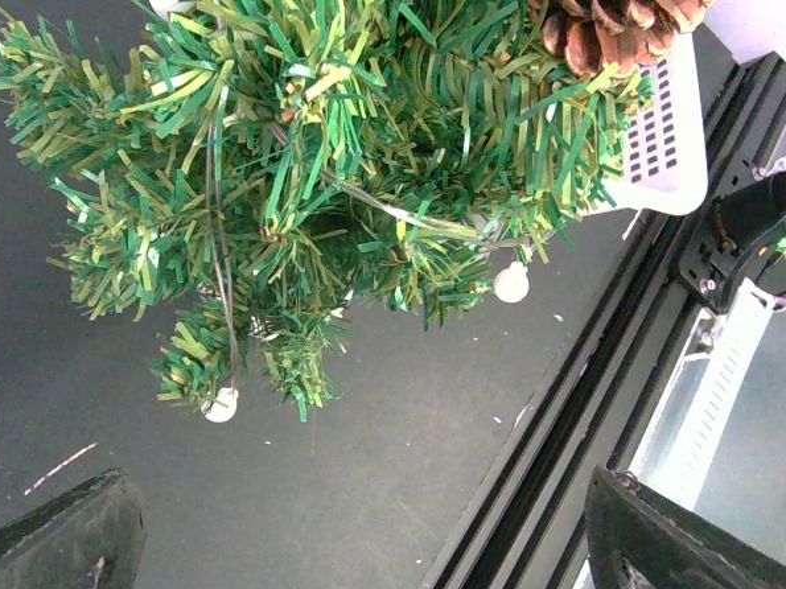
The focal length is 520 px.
Sideways, where's the pine cone at (593, 33) compared to the fingertips? right 5.0 cm
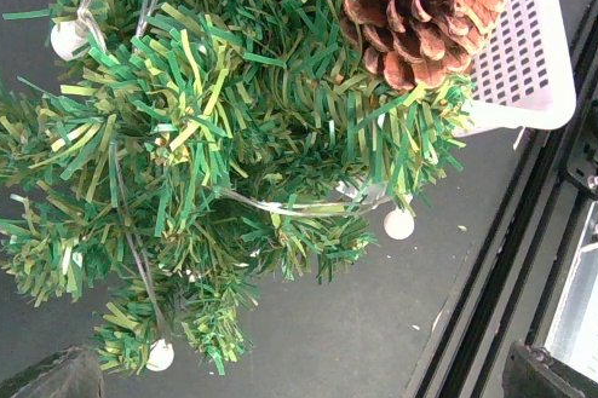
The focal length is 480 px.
Sideways, where's the pine cone at (429, 5) compared to the fingertips? right 2.9 cm
